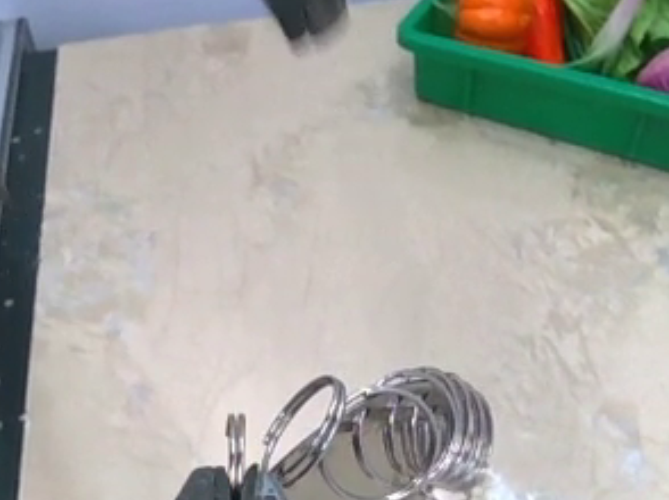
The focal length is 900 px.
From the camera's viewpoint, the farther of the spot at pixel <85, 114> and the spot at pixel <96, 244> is the spot at pixel <85, 114>.
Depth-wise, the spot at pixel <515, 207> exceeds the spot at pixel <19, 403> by 0.105m.
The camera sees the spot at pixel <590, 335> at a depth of 0.562m.
